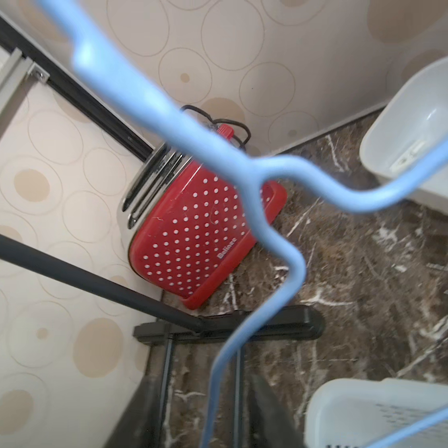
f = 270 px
the red polka-dot toaster approach depth from the gripper tips (centimetres): 31.4
